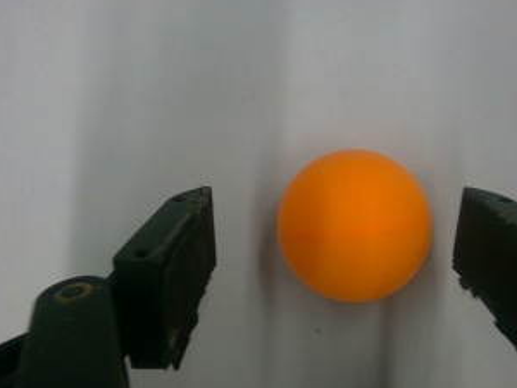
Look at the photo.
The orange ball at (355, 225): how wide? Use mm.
38 millimetres
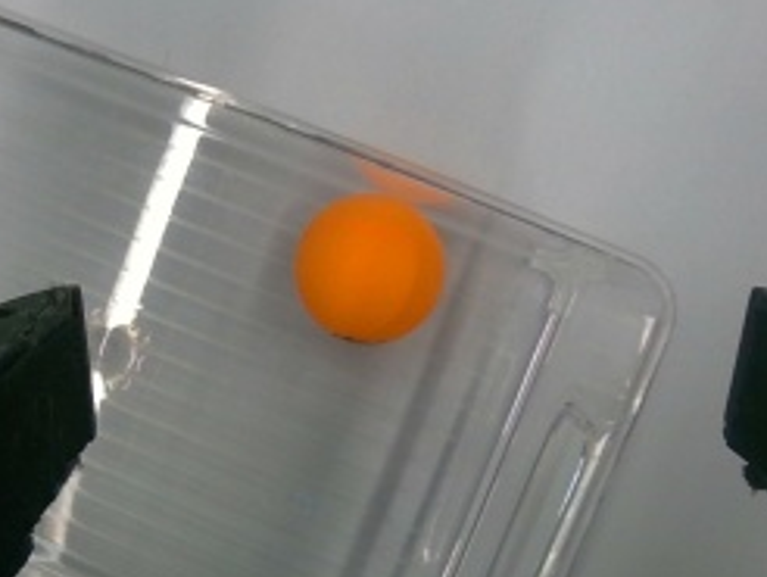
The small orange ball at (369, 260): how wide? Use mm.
38 millimetres
